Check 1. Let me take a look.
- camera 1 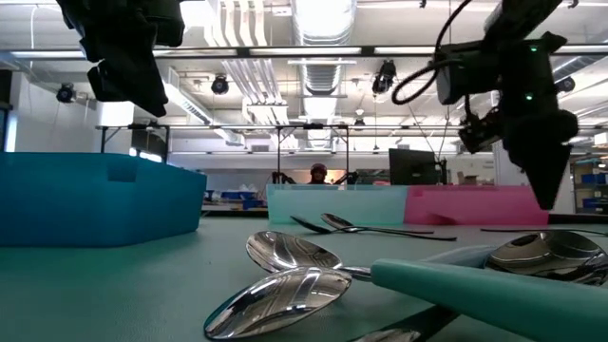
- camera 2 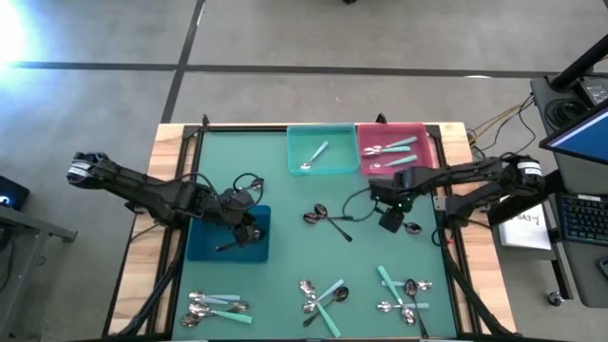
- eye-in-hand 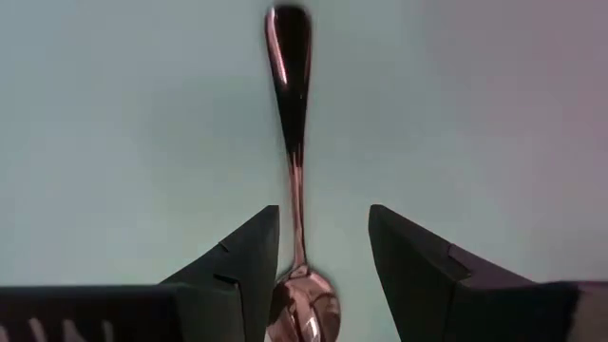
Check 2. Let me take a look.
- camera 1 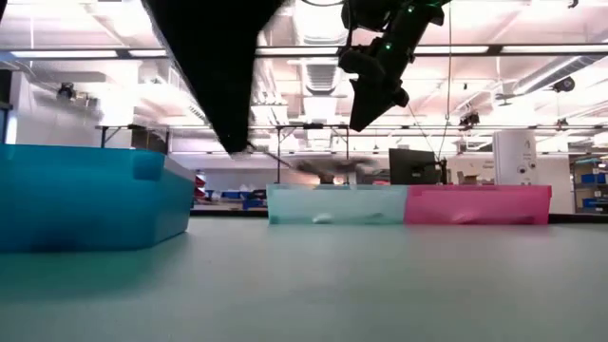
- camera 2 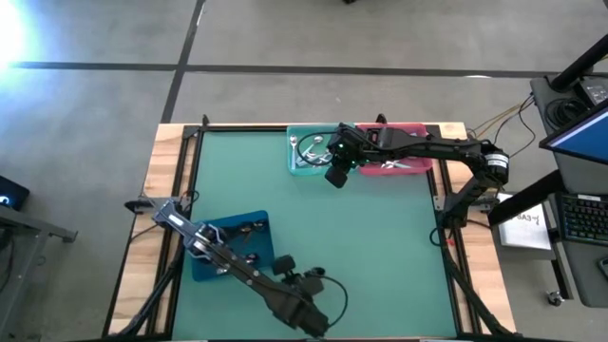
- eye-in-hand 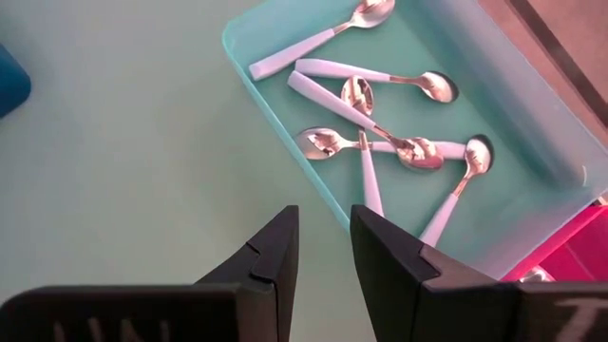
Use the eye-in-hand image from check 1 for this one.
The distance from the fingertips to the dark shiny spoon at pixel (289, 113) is 46 mm.
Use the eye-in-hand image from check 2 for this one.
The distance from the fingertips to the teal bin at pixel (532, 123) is 243 mm.
